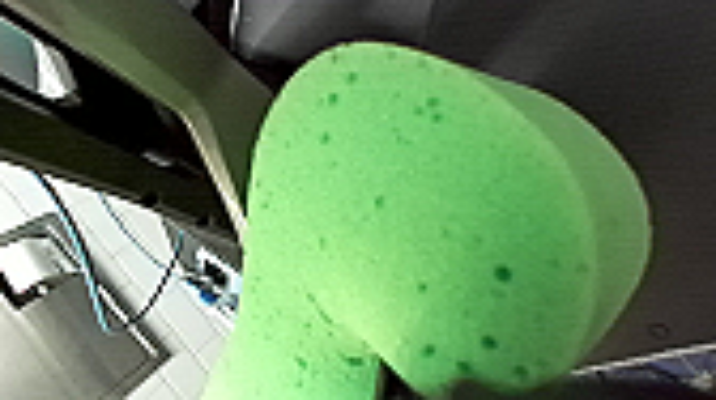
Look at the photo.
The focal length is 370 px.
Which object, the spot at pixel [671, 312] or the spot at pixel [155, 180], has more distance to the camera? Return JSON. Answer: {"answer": "spot at pixel [671, 312]"}
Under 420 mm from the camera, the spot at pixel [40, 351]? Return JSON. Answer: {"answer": false}
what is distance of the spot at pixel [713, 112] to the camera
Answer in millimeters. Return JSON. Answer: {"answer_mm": 160}
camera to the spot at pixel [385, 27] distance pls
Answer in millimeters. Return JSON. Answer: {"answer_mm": 251}
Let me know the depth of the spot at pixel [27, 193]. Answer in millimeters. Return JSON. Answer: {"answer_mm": 881}
